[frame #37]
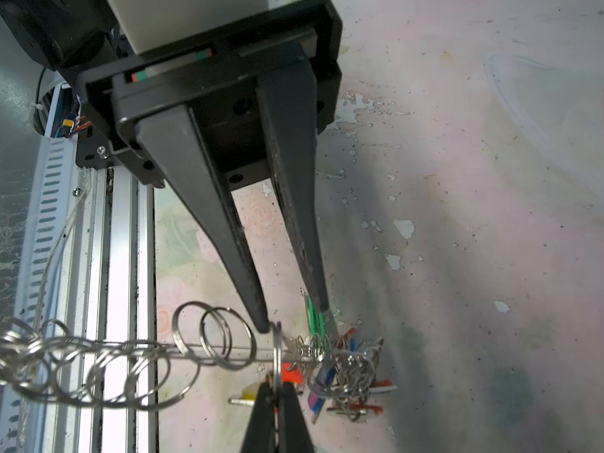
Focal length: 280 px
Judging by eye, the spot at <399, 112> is 34.2 cm from the camera.
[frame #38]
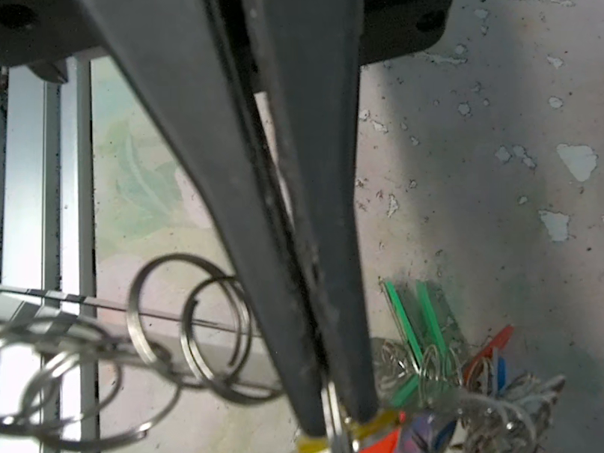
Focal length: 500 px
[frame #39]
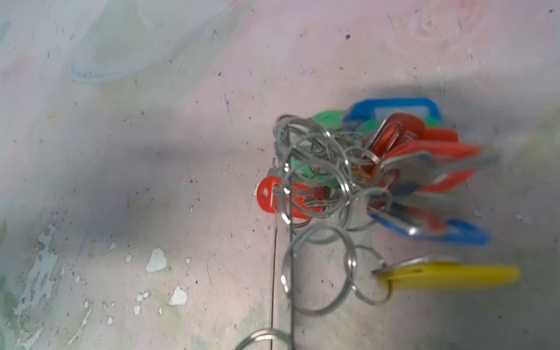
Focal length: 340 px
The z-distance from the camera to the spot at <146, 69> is 32.5 cm.
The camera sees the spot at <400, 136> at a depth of 16.7 cm.
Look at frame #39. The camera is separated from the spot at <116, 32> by 36.6 cm.
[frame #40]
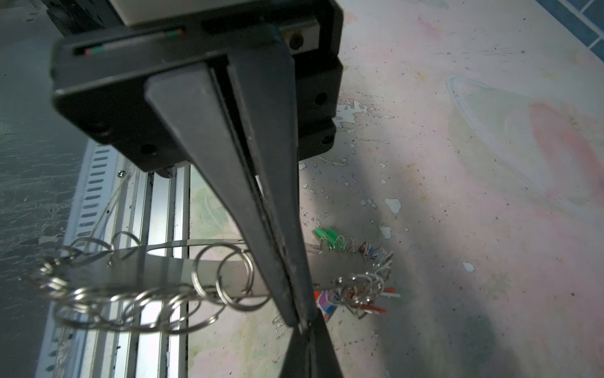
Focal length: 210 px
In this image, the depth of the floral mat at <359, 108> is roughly 32.6 cm.
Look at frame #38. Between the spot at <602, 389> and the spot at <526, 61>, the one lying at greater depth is the spot at <526, 61>.
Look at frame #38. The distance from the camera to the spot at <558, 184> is 24.0 cm.
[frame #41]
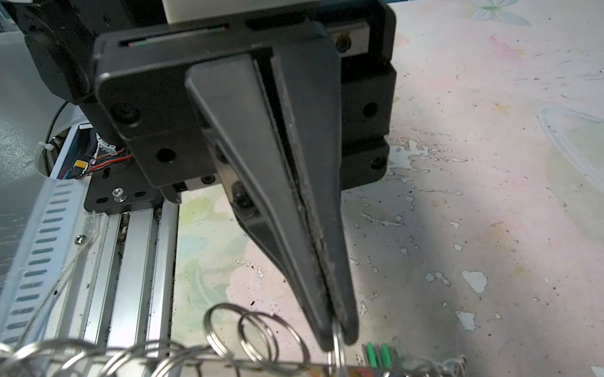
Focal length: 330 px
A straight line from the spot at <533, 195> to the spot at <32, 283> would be 45.6 cm long.
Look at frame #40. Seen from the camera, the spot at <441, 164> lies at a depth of 28.8 cm.
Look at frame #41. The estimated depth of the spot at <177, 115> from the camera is 10.6 cm.
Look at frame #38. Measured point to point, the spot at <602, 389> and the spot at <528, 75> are 14.9 cm apart.
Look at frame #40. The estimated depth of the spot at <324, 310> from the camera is 21.5 cm.
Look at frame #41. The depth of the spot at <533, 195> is 30.8 cm.
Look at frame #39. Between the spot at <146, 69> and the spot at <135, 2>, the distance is 8.1 cm.
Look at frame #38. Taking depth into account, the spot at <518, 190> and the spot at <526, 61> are 7.0 cm apart.
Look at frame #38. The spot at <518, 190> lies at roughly 24.2 cm from the camera.
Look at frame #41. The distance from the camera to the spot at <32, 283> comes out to 29.8 cm.
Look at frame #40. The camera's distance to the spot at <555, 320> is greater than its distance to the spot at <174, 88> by 15.6 cm.
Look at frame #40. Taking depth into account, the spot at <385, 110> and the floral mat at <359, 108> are 3.9 cm apart.
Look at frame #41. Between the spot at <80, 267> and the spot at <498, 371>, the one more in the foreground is the spot at <498, 371>.
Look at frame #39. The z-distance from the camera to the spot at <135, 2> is 36.4 cm.
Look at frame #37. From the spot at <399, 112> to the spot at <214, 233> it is 31.3 cm.
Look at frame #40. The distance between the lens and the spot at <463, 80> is 35.2 cm.
